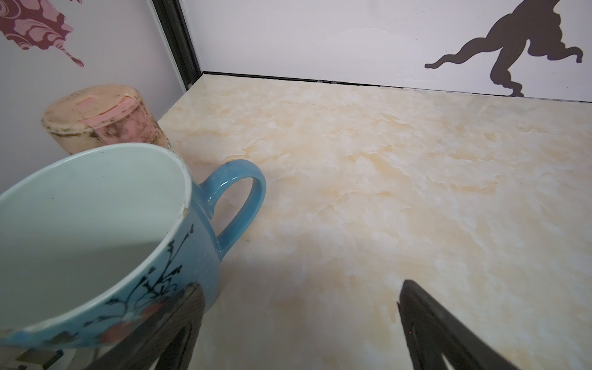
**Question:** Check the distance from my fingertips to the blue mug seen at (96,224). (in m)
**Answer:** ~0.116 m

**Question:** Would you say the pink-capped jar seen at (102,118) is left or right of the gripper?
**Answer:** left

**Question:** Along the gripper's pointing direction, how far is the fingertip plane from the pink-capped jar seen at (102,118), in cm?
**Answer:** ~4.9 cm

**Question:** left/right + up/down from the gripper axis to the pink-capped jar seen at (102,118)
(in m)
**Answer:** left by 0.104 m; up by 0.064 m

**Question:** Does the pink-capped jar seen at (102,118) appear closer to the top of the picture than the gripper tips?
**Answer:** yes

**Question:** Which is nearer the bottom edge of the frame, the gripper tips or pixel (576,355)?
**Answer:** pixel (576,355)

